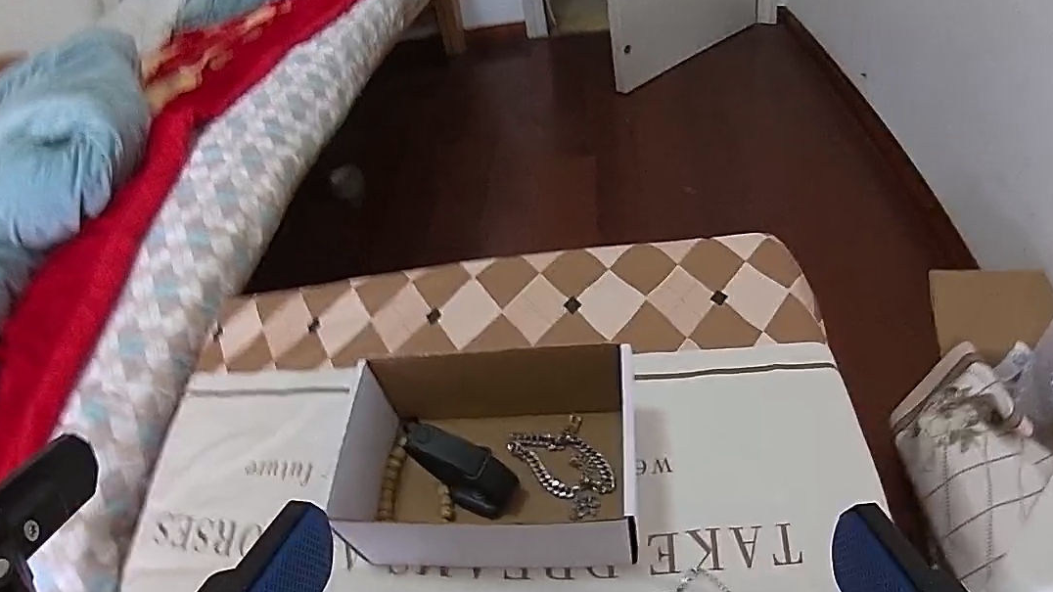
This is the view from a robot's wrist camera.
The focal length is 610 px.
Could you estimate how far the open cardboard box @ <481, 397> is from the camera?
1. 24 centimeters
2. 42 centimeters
2
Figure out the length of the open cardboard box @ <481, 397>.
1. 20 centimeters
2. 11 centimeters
1
